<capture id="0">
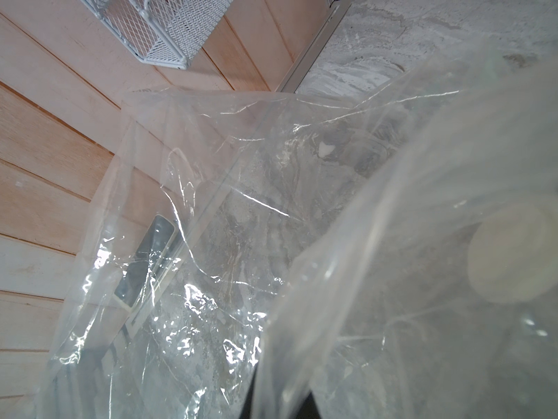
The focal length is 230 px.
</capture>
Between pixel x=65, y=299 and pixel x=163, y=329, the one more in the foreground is pixel x=163, y=329.
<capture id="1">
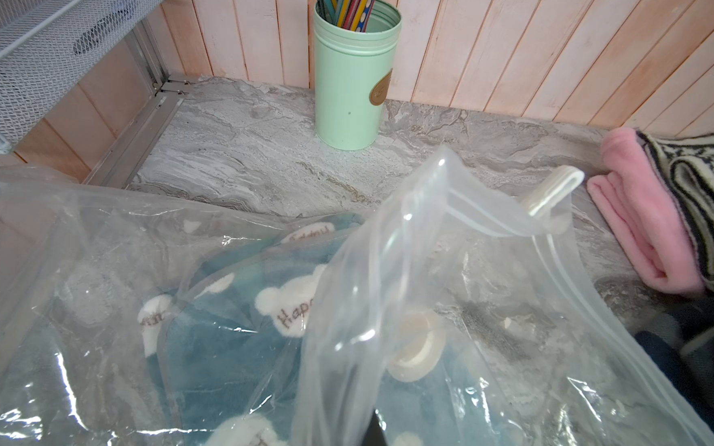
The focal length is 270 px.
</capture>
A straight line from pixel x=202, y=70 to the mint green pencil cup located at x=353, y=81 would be 0.332 m long.
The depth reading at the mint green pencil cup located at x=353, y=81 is 0.328 m.
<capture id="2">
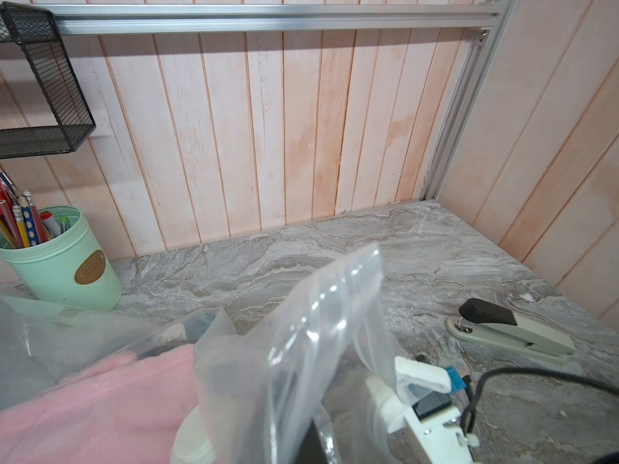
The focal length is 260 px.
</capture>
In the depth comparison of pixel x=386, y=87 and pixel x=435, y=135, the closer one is pixel x=386, y=87.
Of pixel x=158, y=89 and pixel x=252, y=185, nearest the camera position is pixel x=158, y=89.
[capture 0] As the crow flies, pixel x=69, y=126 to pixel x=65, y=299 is 0.235 m.
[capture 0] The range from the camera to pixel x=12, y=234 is 0.278 m.
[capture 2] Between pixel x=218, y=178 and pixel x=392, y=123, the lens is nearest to pixel x=218, y=178.
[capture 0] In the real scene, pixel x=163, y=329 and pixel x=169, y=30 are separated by 0.273 m, point to point.
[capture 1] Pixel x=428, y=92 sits 0.504 m from the camera.
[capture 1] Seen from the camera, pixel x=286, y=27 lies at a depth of 0.427 m.
